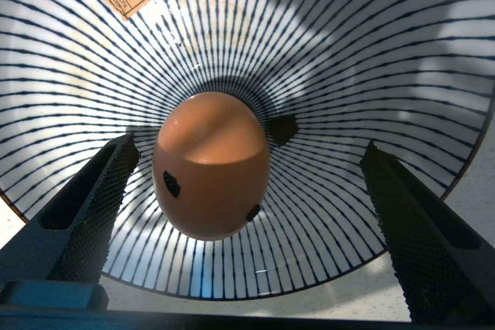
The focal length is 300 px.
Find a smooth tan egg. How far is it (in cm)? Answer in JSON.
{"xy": [211, 166], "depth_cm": 9.5}
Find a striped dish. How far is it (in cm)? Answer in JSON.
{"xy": [18, 69], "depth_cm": 10.8}
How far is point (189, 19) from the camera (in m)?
0.109
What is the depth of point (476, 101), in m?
0.101
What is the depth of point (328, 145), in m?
0.133
